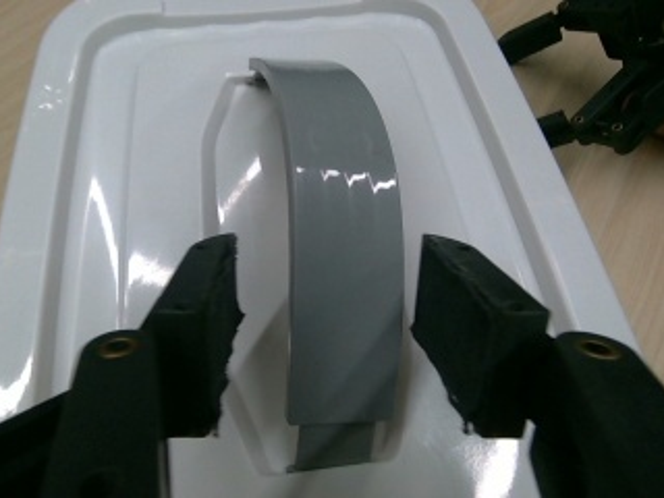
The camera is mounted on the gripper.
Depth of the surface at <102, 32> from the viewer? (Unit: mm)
172 mm.
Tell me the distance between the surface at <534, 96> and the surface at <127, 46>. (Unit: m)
About 0.29 m.
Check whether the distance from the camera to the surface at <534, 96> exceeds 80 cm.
No
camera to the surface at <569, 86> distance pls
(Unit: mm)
About 356 mm.
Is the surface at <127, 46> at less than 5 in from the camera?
No
